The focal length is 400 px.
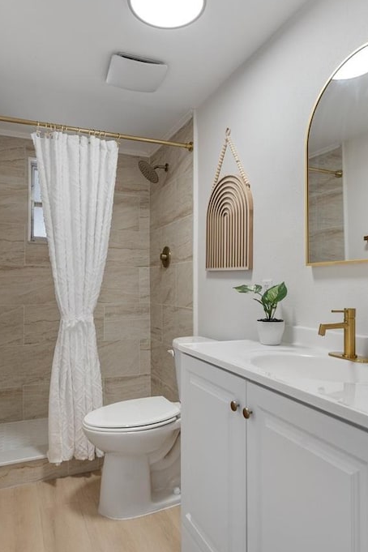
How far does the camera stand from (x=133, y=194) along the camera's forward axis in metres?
3.42

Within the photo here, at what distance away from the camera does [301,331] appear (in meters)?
1.64

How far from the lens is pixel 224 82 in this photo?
2259 millimetres

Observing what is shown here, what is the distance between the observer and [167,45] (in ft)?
6.30

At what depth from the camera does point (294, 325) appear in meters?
1.69

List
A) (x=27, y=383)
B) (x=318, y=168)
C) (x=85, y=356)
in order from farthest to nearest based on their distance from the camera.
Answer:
(x=27, y=383) > (x=85, y=356) > (x=318, y=168)

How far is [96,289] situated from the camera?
7.98ft

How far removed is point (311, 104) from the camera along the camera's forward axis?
160 centimetres

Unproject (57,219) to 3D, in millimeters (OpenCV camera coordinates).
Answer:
(-729, -328, 2316)

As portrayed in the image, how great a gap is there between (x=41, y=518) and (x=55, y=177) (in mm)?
1782

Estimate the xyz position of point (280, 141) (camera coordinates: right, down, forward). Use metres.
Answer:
(0.43, -0.61, 1.79)

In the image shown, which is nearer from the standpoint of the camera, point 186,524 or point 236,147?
point 186,524

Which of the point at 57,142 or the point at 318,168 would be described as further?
the point at 57,142

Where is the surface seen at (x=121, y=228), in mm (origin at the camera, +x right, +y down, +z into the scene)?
(-528, -399, 3381)

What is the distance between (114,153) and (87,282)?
807 mm

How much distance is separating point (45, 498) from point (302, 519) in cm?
169

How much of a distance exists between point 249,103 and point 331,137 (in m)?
0.68

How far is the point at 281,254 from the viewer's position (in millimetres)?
1783

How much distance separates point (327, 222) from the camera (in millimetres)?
1516

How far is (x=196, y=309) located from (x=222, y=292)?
357 mm

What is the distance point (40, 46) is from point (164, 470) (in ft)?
7.41

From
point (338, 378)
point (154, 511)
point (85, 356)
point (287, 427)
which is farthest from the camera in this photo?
point (85, 356)

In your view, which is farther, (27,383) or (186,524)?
(27,383)
